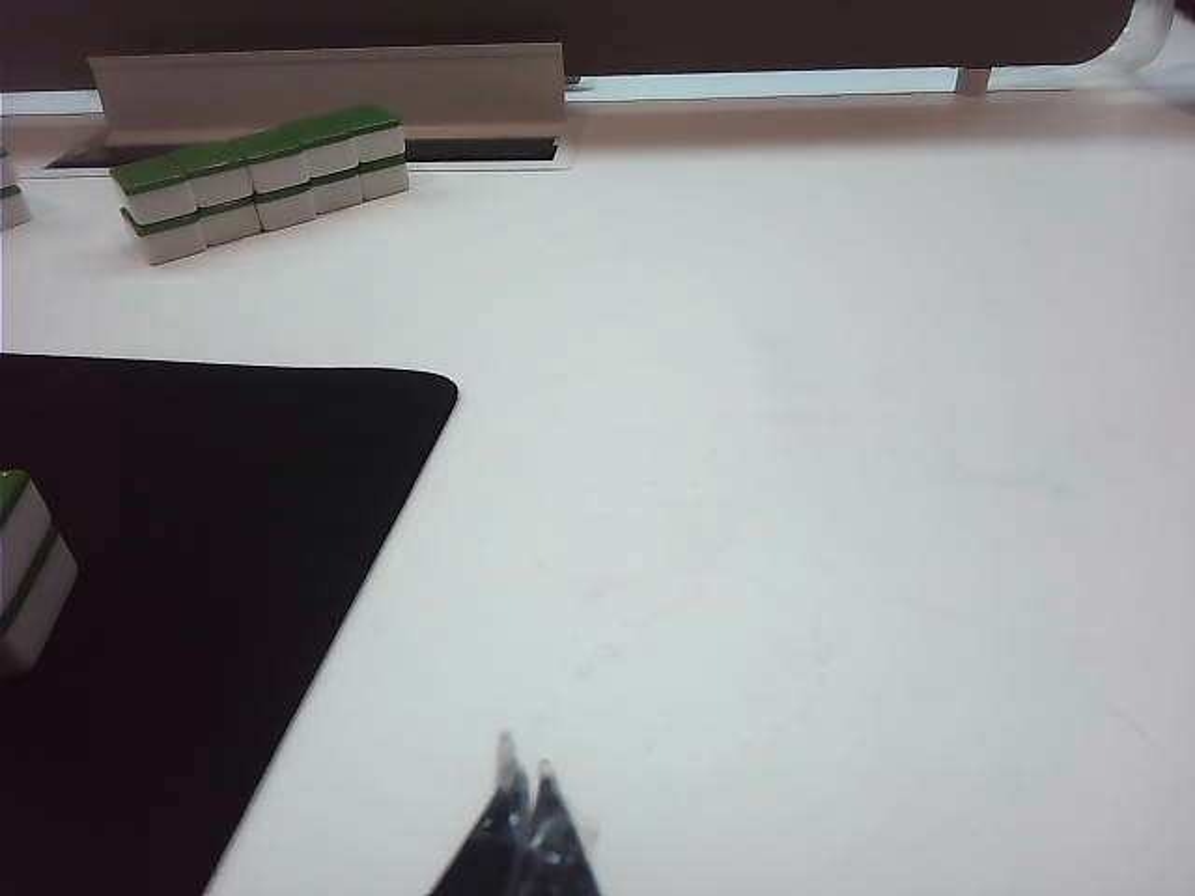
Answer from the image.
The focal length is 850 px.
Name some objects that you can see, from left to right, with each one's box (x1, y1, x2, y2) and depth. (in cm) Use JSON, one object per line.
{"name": "black mat", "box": [0, 357, 456, 896], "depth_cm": 29.7}
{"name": "black mat", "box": [49, 134, 558, 168], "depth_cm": 64.0}

